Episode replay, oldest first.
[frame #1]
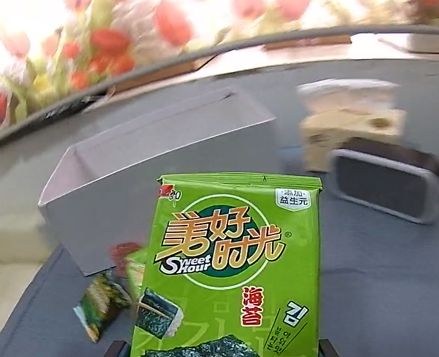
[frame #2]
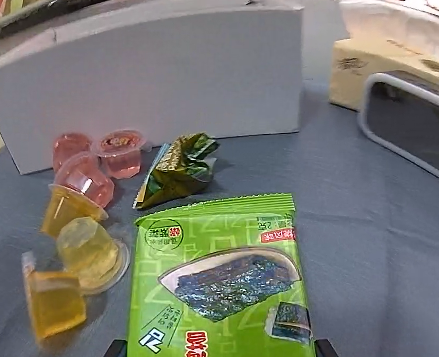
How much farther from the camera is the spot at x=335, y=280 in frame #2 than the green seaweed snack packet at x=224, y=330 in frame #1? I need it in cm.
6.6

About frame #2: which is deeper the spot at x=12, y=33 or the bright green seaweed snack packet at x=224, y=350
spot at x=12, y=33

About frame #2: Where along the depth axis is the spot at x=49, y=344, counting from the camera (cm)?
14.7

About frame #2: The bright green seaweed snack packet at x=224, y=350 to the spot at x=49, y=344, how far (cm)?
11.4

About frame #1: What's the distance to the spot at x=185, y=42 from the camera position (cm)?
58.3

